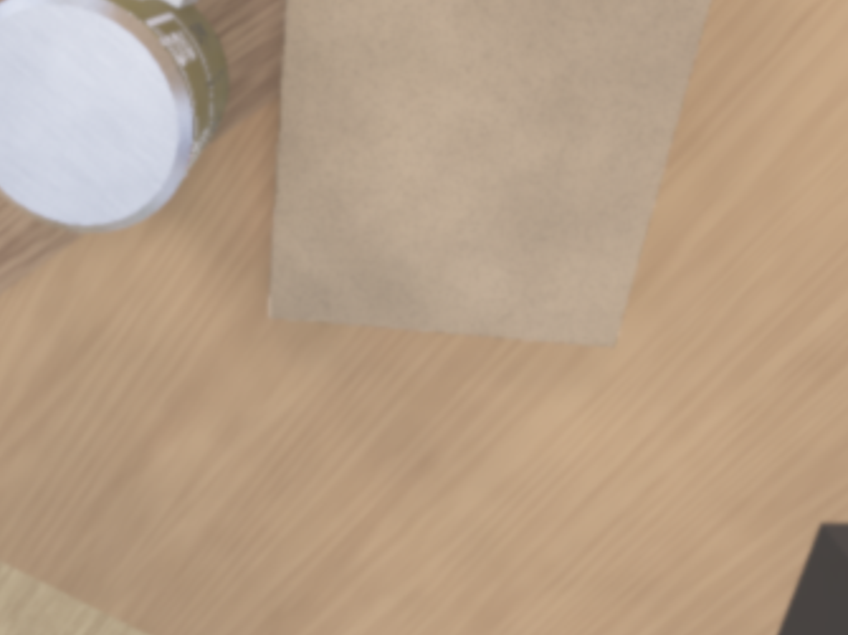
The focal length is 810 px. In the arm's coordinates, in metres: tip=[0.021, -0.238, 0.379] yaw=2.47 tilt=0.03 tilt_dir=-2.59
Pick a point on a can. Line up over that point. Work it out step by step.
Can: at (89, 102)
Where the gripper would land: (332, 117)
Gap right in the picture ≈ -0.075 m
Gap up in the picture ≈ 0.017 m
Picture right, in the arm's axes = (cos(yaw), sin(yaw)) = (cos(2.47), sin(2.47)) = (-0.783, 0.622)
Picture up, in the arm's axes = (-sin(yaw), cos(yaw)) = (-0.622, -0.783)
Move = gap right × picture right + gap up × picture up = -0.075 × (-0.783, 0.622) + 0.017 × (-0.622, -0.783) = (0.048, -0.060) m
New position = tip + move = (0.021, -0.238) + (0.048, -0.060) = (0.069, -0.298) m
Distance to move = √(0.048² + (-0.060)²) = 0.077 m
Already lined up (within 0.02 m)? 0.077 ≥ 0.02, so no
